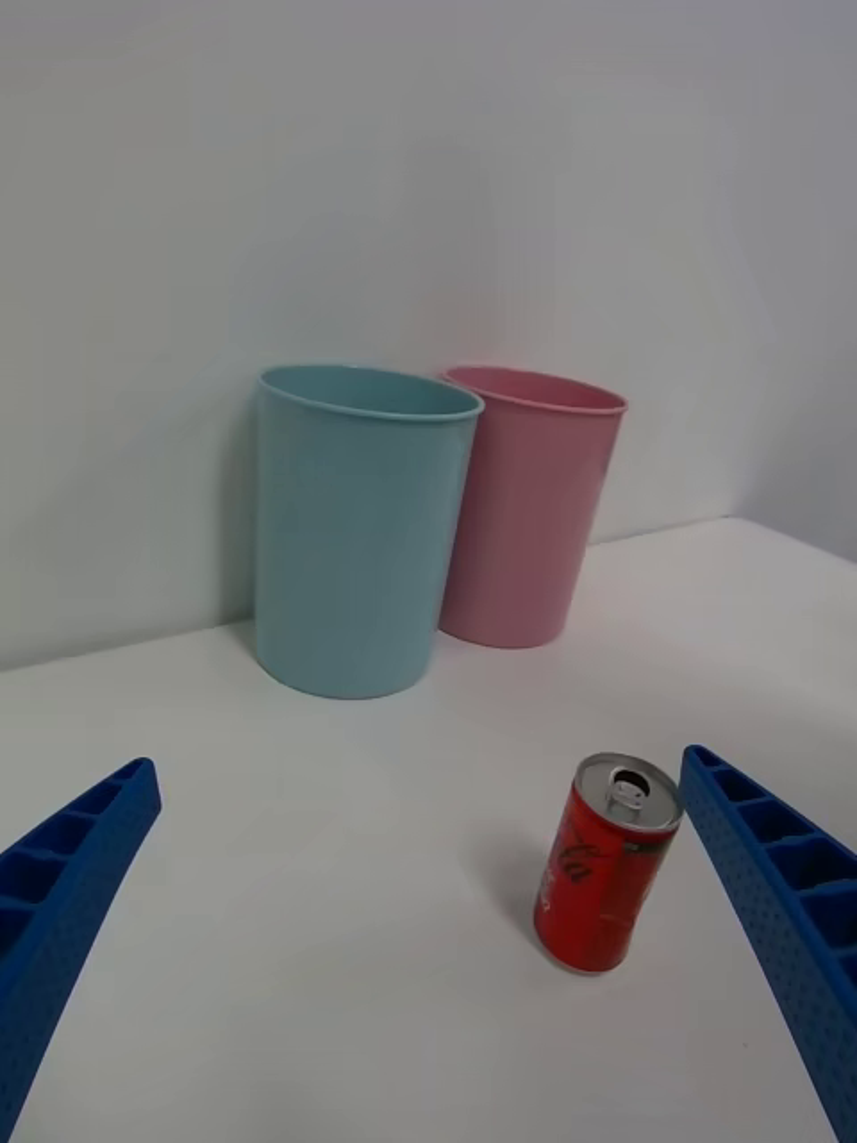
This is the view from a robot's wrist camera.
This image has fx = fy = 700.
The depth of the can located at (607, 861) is 32.0 cm.
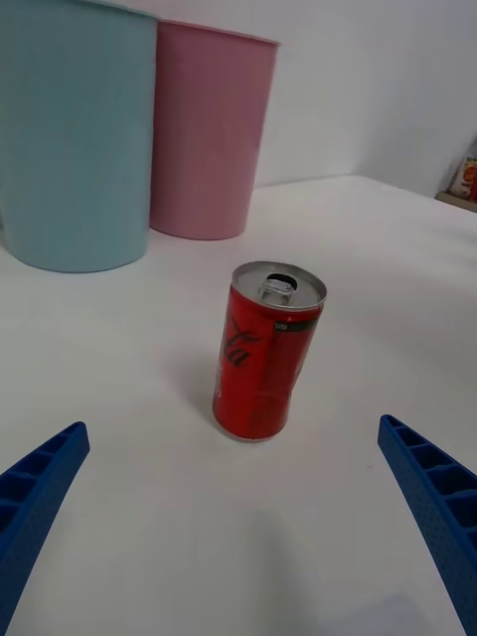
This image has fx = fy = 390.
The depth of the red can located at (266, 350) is 20.5 cm.
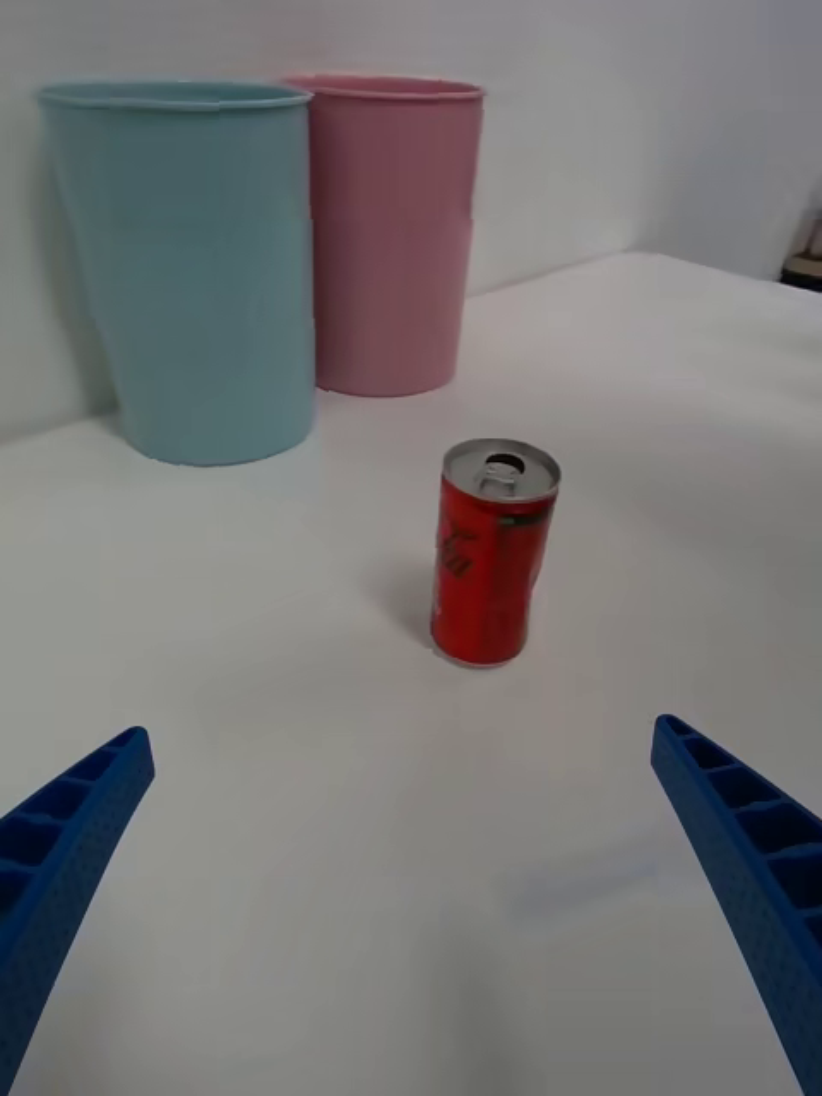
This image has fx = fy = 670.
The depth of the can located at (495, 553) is 29.2 cm.
